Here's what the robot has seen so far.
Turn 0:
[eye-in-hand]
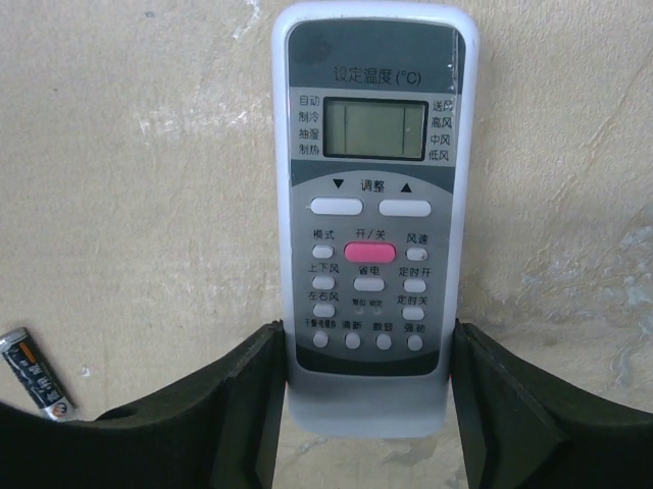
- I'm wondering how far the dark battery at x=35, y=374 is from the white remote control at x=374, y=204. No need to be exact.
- about 0.16 m
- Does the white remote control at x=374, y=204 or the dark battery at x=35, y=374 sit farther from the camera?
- the dark battery
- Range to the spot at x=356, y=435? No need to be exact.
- about 0.14 m
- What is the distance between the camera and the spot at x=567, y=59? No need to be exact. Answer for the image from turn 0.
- about 0.13 m
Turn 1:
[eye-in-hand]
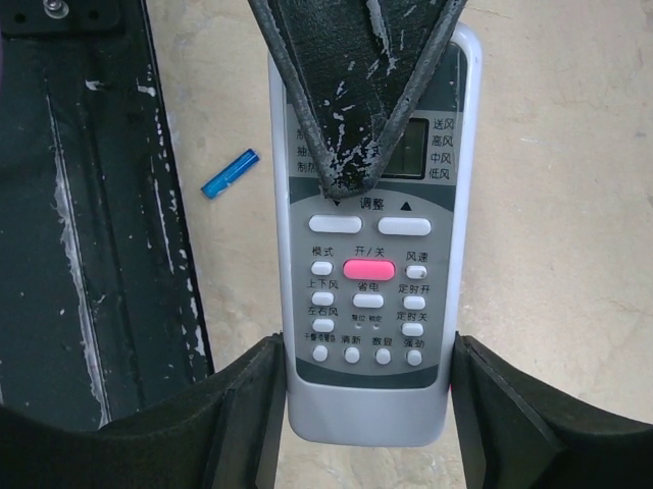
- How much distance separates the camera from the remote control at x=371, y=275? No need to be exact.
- about 0.11 m
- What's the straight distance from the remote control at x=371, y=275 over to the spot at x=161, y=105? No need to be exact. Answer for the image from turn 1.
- about 0.25 m
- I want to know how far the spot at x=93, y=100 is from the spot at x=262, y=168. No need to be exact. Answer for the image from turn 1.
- about 0.11 m
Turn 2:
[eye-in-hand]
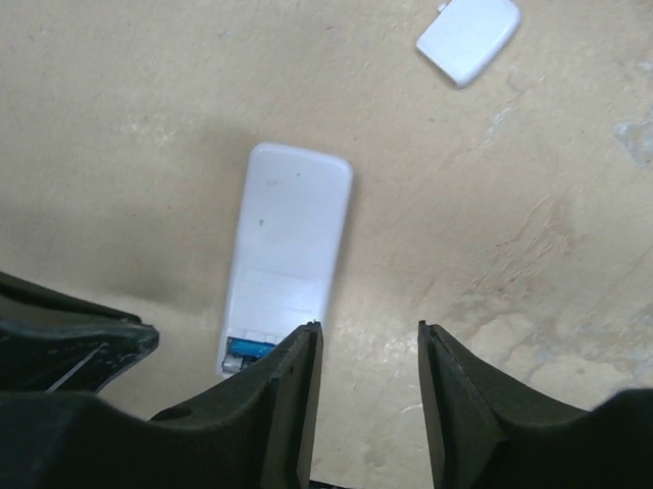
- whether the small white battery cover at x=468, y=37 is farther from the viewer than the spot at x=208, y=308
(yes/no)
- no
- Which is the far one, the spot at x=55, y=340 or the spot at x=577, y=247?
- the spot at x=577, y=247
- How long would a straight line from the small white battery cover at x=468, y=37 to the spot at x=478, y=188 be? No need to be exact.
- about 0.08 m
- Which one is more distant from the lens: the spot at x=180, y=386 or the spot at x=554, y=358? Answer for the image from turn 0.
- the spot at x=554, y=358
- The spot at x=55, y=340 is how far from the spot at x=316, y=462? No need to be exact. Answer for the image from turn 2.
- about 0.17 m
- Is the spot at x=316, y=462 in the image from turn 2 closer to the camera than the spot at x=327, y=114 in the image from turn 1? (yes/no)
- no
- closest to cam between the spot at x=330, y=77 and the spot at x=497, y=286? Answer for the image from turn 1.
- the spot at x=330, y=77
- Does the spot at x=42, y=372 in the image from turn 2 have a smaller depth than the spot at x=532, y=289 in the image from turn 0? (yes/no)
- no
